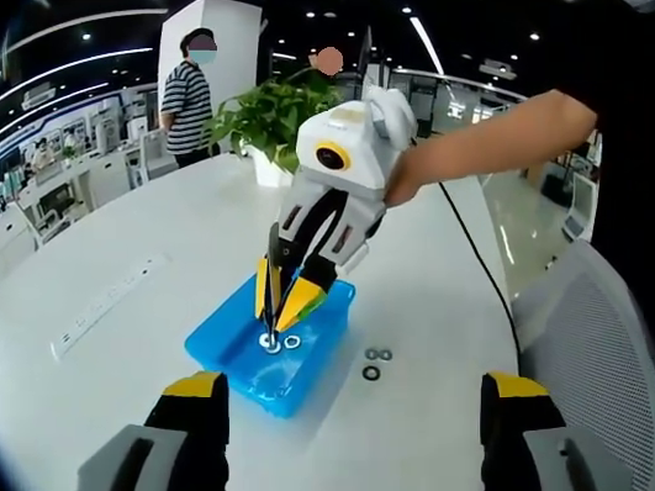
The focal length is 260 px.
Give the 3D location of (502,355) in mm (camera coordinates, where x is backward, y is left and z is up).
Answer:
(-254, -221, -139)

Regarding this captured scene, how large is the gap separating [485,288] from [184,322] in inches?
18.22

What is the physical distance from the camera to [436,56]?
3.91 meters

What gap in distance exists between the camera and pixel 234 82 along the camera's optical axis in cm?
285.2

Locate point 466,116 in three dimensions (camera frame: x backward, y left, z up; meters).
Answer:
(-4.389, -2.826, 2.763)

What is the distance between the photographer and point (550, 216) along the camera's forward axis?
108.96 inches

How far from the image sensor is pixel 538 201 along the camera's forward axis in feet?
10.60

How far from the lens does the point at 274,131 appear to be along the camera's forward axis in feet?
1.96

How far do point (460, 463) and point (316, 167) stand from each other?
0.30 meters

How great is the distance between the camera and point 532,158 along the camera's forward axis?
0.694 ft

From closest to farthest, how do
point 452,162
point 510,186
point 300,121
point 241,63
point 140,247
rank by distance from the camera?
point 452,162 < point 140,247 < point 300,121 < point 241,63 < point 510,186

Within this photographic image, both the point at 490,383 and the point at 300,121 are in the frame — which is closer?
the point at 490,383

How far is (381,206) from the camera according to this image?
0.679 feet

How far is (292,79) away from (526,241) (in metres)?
2.60

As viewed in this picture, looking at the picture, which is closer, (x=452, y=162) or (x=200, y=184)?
(x=452, y=162)

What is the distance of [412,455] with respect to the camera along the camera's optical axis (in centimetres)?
16.7

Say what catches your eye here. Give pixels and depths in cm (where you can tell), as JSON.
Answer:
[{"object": "mesh chair", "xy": [606, 334]}, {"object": "container", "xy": [231, 358], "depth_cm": 25.9}, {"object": "tweezers", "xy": [268, 316], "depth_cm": 19.9}]

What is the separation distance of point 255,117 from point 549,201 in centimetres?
497.2
